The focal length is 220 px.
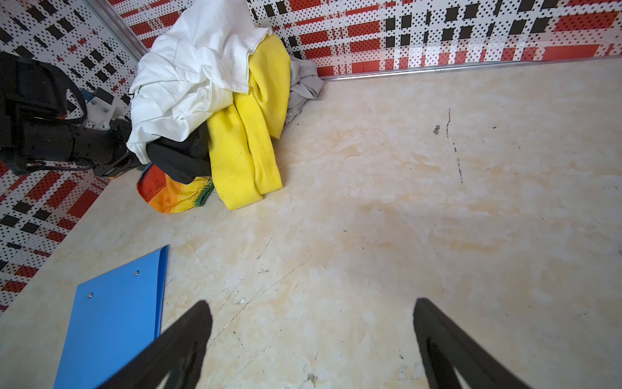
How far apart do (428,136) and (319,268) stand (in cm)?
26.3

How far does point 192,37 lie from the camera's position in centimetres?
36.4

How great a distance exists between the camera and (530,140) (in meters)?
0.308

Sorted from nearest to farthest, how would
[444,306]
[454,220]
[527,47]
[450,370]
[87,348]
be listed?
[450,370]
[444,306]
[454,220]
[87,348]
[527,47]

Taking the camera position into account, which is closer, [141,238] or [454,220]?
[454,220]

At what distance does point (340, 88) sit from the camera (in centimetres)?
48.7

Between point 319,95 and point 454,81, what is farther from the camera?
point 319,95

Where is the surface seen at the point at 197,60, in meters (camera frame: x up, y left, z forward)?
(0.206, 0.199, 0.370)

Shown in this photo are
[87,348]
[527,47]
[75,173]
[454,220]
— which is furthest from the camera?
[75,173]

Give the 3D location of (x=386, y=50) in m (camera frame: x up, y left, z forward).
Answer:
(0.290, -0.162, 0.484)

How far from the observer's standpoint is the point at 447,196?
0.298 m

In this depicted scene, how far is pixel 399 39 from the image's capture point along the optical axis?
1.511ft

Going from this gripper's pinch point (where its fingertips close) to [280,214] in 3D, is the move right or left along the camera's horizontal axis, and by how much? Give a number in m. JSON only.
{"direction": "left", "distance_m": 0.053}

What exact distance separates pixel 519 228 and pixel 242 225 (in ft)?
1.246

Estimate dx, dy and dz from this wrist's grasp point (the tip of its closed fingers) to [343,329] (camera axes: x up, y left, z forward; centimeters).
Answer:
(-10.2, -3.5, 15.9)

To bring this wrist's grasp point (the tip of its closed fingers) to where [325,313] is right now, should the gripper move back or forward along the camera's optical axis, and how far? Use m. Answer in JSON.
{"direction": "forward", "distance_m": 0.173}

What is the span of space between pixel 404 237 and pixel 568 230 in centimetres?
17.1

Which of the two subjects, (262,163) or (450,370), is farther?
(262,163)

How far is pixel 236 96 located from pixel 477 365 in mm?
423

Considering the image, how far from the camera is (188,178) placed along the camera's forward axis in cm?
36.2

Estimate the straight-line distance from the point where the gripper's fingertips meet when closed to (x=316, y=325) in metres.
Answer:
0.198

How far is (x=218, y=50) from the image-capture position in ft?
1.267

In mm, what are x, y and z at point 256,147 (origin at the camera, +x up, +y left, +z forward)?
(68, 97, 370)

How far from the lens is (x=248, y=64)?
0.387 metres

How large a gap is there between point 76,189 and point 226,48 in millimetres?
529

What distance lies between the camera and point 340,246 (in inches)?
11.94

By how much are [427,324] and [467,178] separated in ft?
0.931
